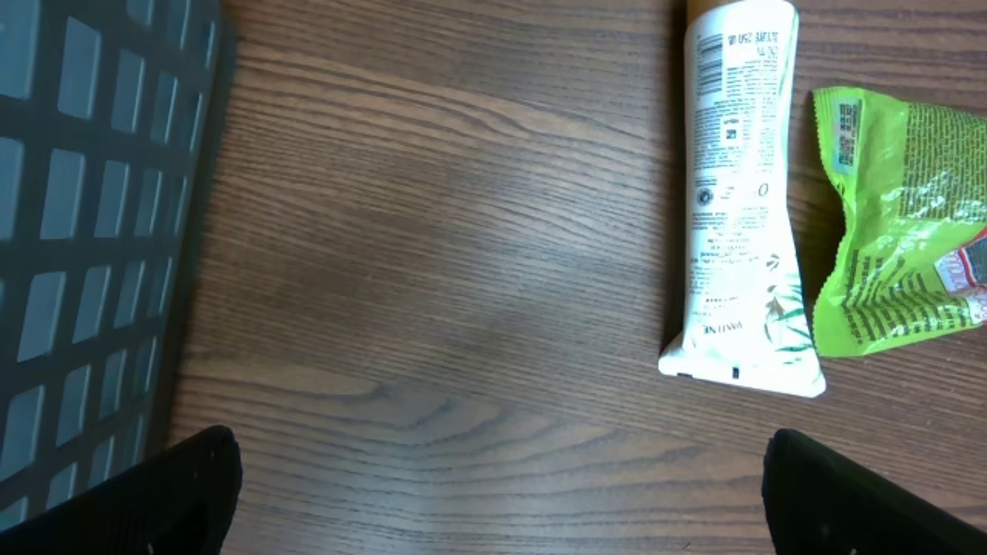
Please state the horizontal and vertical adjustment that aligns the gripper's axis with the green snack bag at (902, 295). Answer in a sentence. Go 0.211 metres to the right and 0.048 metres down.
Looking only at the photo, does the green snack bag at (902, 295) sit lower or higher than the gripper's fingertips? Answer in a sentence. The green snack bag at (902, 295) is higher in the photo.
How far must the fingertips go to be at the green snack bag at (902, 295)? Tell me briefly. Roughly 0.267 metres.
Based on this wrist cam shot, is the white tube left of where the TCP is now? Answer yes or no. no
